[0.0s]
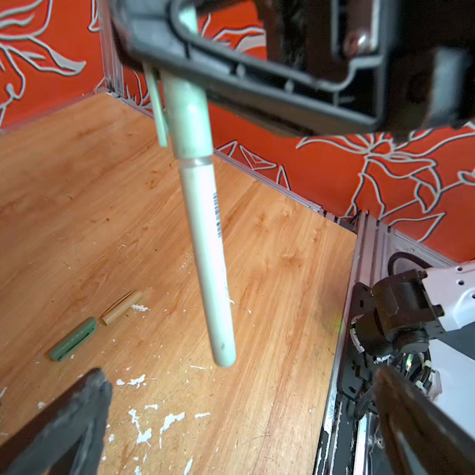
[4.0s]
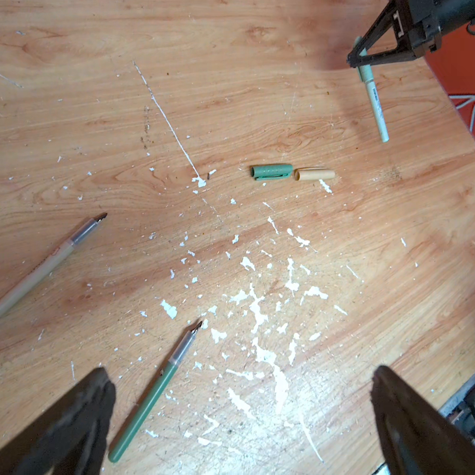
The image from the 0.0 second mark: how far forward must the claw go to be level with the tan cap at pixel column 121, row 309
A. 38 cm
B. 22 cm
B. 22 cm
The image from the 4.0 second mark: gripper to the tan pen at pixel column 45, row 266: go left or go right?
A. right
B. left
B. left
